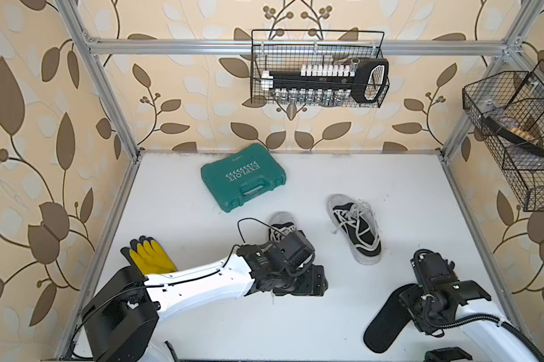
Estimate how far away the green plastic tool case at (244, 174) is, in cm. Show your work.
True span ≈ 24.8 cm
Opposite edges: (212, 190), (276, 158)
Apparent span = √((276 - 212)² + (190 - 158)²) = 72 px
Focal length ≈ 330 px
Distance from the camera = focal length × true span / apparent span = 330 × 24.8 / 72 = 113.7 cm
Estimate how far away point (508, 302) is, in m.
0.925
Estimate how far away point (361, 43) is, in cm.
92.8
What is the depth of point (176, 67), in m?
0.997
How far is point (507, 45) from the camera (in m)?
0.915
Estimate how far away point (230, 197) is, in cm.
104.6
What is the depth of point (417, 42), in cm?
93.3
